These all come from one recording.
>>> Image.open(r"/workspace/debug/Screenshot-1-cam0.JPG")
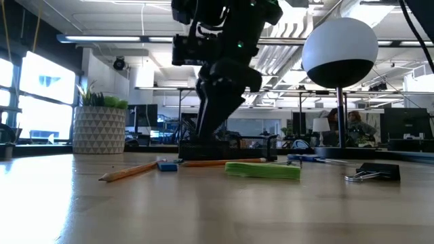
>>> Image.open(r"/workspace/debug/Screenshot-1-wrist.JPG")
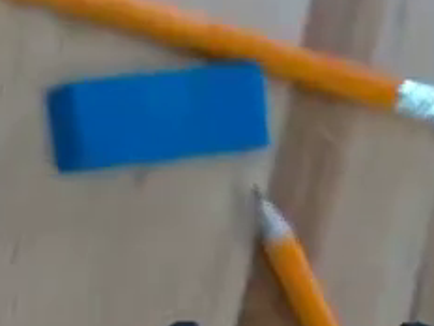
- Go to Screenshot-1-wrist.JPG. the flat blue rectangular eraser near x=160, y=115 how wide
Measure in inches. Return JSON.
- {"estimate_in": 0.8}
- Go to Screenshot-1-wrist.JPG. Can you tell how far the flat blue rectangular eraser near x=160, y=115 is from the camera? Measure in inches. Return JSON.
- {"estimate_in": 5.4}
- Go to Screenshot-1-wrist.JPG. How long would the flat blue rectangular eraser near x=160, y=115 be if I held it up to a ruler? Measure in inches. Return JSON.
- {"estimate_in": 2.0}
